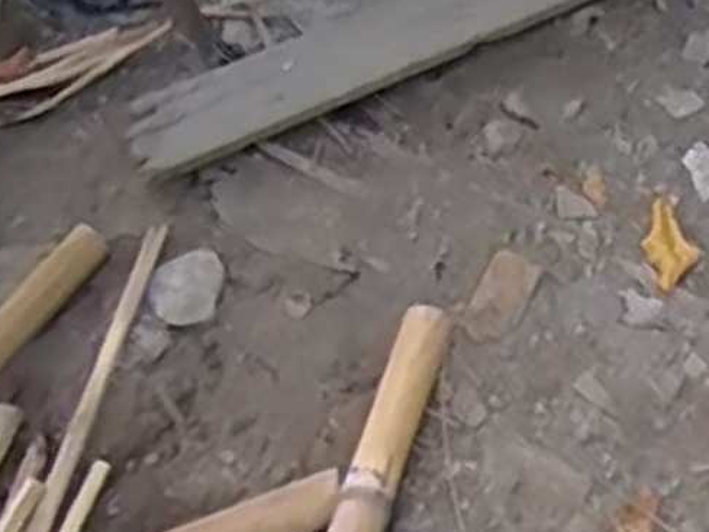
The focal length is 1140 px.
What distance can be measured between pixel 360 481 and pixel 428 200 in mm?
266

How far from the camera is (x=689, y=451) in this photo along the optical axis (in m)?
0.83

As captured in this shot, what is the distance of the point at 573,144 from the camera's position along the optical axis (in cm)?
98.6

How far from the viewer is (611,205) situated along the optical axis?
37.36 inches

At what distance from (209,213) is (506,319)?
0.971 ft

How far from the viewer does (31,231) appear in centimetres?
107.3

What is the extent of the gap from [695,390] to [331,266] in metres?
0.31

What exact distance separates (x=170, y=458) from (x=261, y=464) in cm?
7.7

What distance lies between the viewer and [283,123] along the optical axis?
1044 millimetres

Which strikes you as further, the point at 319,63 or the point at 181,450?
the point at 319,63

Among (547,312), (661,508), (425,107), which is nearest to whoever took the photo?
(661,508)

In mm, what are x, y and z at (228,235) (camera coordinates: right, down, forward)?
(-110, -29, 1037)

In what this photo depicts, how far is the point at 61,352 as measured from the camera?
3.240 feet

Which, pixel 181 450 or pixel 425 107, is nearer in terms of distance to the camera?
pixel 181 450

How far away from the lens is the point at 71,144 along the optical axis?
1108 millimetres

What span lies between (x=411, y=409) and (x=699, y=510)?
21.8 cm

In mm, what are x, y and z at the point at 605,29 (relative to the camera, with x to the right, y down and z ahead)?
(236, -222, 1039)

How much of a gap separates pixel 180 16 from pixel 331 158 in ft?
0.73

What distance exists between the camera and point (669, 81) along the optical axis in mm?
997

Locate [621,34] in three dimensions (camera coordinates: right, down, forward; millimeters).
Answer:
(250, -217, 1035)

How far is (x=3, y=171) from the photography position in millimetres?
1112

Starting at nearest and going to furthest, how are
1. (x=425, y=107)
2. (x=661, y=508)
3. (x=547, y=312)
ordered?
(x=661, y=508), (x=547, y=312), (x=425, y=107)
